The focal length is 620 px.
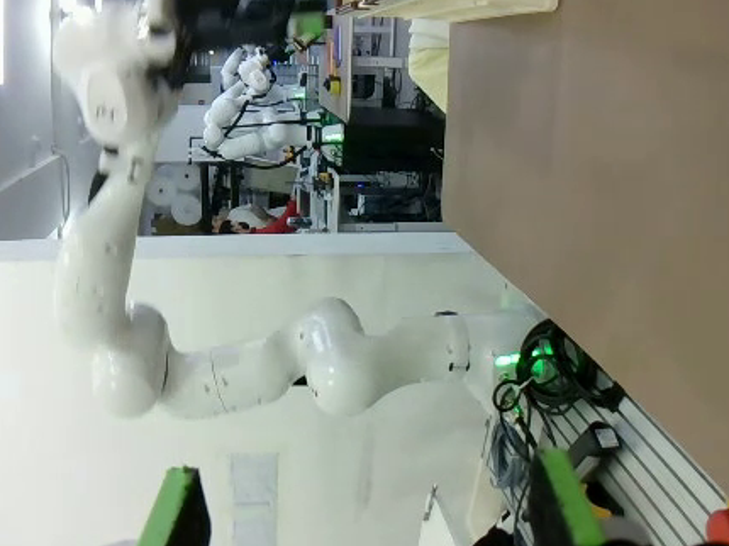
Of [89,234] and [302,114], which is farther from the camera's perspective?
[302,114]

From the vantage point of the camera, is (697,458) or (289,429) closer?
(697,458)

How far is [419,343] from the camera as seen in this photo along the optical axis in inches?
36.67

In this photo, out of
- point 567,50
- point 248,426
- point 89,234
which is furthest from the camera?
point 248,426

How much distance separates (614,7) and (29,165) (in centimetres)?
330.7

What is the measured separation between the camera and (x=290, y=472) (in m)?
2.109

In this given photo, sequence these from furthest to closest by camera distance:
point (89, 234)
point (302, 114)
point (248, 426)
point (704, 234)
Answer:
point (302, 114) > point (248, 426) > point (89, 234) > point (704, 234)

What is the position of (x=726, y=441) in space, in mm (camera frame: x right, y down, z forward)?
(280, 128, 405)

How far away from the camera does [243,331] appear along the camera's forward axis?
6.107 feet

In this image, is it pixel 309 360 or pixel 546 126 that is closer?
pixel 546 126

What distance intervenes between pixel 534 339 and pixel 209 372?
48.6 cm

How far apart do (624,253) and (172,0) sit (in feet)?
1.816

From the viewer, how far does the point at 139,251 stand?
1779mm

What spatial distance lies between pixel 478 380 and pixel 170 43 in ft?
2.124

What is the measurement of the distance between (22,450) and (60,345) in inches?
18.44

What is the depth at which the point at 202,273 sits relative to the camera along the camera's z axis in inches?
70.46

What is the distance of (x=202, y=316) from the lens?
5.991ft

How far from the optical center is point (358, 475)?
2168mm

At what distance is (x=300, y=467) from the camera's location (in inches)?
83.13

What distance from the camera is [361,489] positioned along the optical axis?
7.200 ft

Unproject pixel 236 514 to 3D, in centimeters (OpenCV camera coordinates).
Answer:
(-46.7, 89.7, 212.8)

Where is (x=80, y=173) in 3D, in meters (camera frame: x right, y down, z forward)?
(-1.956, -0.692, 3.906)

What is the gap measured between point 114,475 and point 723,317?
2060 millimetres
